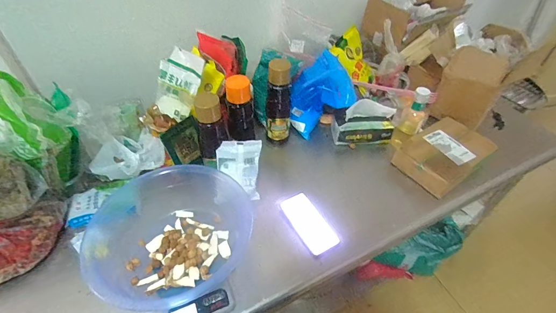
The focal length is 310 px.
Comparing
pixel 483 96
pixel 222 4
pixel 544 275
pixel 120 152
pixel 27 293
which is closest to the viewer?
pixel 27 293

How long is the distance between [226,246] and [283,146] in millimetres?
393

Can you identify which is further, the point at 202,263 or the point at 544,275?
the point at 544,275

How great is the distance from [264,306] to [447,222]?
735 mm

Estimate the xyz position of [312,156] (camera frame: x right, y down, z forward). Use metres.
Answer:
(0.108, 0.001, 0.983)

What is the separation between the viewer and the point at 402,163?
0.83m

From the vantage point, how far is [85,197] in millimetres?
736

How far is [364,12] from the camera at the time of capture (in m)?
1.08

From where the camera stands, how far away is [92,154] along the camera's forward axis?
0.76m

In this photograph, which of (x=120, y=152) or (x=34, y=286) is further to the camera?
(x=120, y=152)

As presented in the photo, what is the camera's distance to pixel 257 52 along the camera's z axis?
1.01 meters

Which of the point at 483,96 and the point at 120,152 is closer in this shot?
the point at 120,152

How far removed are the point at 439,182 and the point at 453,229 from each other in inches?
15.62

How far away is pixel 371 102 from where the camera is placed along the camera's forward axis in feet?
2.87

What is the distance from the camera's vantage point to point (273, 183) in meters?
0.97

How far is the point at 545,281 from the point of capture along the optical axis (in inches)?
53.42

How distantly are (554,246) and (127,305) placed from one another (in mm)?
1693

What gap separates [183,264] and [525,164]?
98.1 cm

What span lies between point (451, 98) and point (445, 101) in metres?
0.02

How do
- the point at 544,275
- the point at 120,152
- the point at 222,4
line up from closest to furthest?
the point at 120,152 < the point at 222,4 < the point at 544,275

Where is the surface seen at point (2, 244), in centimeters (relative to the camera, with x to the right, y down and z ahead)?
(-51.5, 16.5, 58.4)

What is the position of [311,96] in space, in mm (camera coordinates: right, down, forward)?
(99, -176, 918)

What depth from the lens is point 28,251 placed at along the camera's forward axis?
24.47 inches
